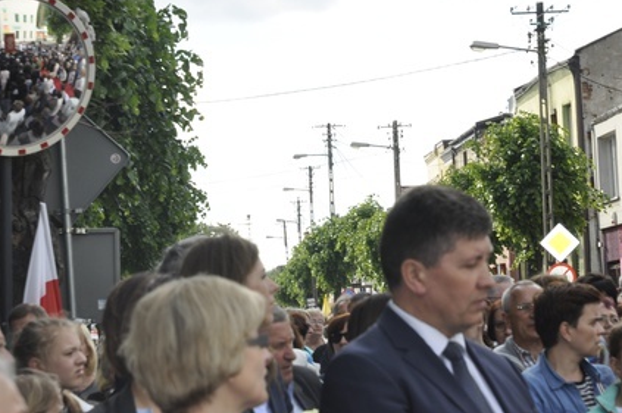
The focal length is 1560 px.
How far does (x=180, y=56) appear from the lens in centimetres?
3116

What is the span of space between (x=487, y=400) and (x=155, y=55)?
2610cm

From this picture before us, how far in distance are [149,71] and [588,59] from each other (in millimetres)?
23439

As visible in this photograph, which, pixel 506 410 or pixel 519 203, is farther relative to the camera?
pixel 519 203

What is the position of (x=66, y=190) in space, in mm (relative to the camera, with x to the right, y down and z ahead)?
(-1432, -95, 9141)

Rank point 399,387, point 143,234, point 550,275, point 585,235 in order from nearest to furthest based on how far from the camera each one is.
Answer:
point 399,387 → point 550,275 → point 143,234 → point 585,235

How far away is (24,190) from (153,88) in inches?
682

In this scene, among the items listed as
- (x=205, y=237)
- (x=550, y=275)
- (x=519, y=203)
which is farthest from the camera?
(x=519, y=203)

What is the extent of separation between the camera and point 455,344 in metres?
4.76

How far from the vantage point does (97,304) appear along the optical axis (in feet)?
32.7

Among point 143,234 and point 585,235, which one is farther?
point 585,235

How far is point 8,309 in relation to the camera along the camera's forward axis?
8605 millimetres

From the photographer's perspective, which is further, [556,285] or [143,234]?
[143,234]

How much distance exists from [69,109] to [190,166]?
80.1 feet

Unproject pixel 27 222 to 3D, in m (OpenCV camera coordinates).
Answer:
(-2.24, 0.13, 12.31)

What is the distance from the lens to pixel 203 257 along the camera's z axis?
5.24 metres

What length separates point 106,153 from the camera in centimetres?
954

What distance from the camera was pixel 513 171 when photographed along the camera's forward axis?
41.0 metres

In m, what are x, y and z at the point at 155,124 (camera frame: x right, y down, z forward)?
(-3.09, -1.63, 30.86)

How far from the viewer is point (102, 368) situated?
269 inches

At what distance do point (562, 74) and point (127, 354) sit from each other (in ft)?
160

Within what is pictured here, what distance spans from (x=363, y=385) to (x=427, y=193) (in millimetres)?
647

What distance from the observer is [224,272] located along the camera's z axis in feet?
16.9
